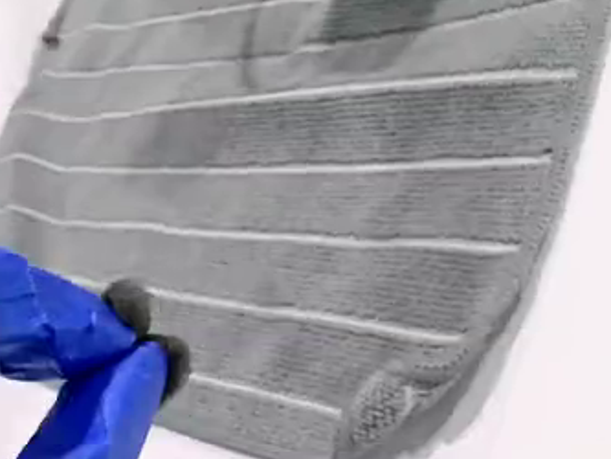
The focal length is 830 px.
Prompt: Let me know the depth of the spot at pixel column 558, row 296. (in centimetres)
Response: 20.1 centimetres.

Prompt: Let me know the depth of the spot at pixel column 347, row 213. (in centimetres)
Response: 24.3 centimetres.

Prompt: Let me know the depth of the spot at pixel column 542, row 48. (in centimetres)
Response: 22.8 centimetres.

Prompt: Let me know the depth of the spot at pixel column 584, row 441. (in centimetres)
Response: 18.5 centimetres.

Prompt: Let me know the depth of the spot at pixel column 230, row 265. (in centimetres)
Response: 26.1 centimetres.

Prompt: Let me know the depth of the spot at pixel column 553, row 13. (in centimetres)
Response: 23.0 centimetres.

